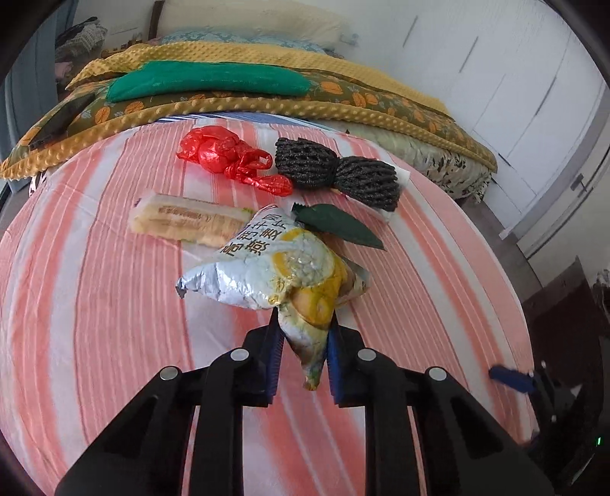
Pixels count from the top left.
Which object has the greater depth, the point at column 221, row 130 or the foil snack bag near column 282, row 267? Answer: the point at column 221, row 130
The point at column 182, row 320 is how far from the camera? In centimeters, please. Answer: 12.2 centimeters
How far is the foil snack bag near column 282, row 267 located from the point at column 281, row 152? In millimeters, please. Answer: 147 millimeters
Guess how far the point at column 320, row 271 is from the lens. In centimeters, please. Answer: 10.3 centimeters
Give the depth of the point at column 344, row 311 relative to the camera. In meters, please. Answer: 0.158 meters
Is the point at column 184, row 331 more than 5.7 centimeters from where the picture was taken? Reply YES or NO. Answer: YES
